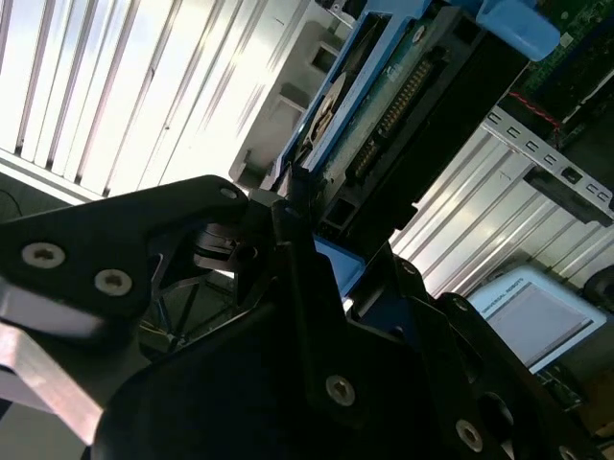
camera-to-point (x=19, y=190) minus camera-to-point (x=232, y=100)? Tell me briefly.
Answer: That's about 85 cm.
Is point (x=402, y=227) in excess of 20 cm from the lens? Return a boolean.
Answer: False
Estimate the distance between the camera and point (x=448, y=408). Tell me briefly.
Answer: Estimated at 8 cm.
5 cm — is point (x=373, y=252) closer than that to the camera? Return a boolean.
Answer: False
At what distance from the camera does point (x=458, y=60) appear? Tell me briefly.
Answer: Looks like 10 cm.
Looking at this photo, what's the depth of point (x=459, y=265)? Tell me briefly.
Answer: Point (x=459, y=265) sits about 60 cm away.
